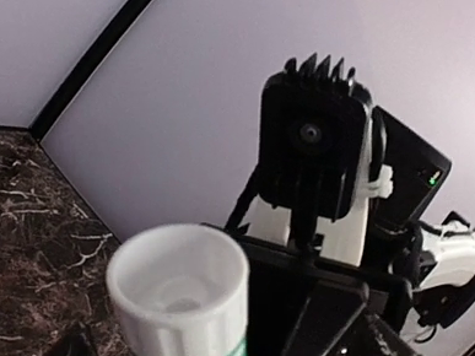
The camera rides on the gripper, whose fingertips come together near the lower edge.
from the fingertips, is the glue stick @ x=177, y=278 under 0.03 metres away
no
